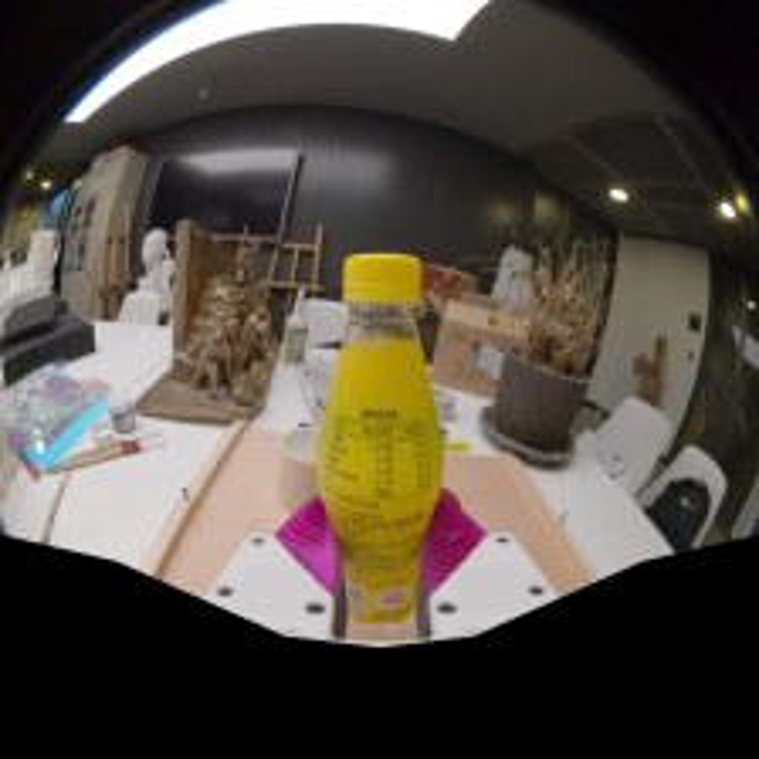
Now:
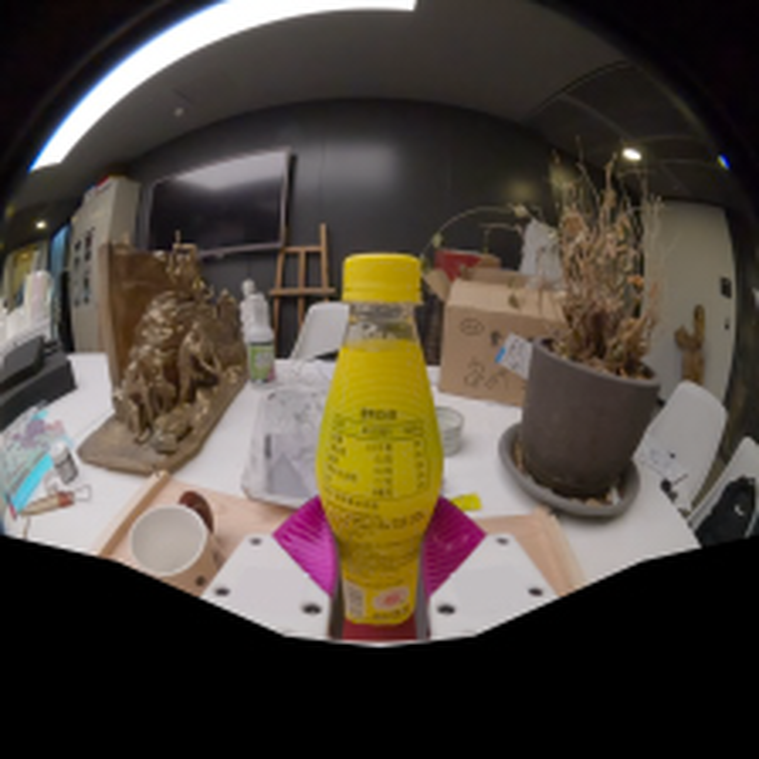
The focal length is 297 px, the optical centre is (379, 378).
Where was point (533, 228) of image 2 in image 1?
[510, 254]
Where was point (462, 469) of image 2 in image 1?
[452, 430]
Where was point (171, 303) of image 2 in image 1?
[234, 285]
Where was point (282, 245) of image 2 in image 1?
[280, 240]
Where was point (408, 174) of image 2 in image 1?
[404, 189]
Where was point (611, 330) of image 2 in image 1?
[557, 348]
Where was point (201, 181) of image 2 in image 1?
[211, 165]
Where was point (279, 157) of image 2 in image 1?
[289, 154]
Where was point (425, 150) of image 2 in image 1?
[423, 169]
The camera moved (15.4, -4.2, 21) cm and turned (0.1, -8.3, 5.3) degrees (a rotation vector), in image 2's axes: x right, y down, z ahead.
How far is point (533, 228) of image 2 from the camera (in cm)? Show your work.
Same point in image 1: (510, 254)
Lens distortion: too large to triangulate
Depth by eye ≈ 172.6 cm
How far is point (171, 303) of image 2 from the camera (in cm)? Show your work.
Same point in image 1: (234, 285)
Lens distortion: too large to triangulate
Depth by eye ≈ 49.7 cm
